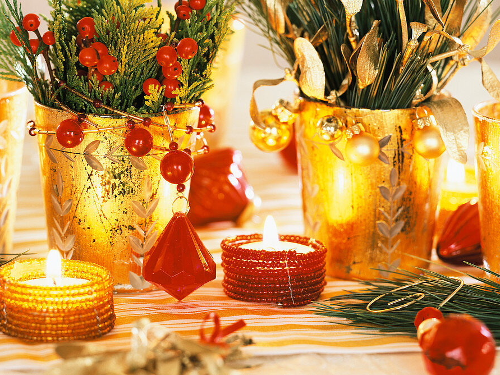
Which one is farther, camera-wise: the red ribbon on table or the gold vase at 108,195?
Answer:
I'd go with the gold vase.
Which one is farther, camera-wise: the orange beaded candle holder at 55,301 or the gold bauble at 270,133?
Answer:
I'd go with the gold bauble.
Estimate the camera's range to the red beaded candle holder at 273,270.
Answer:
It's 0.441 m away.
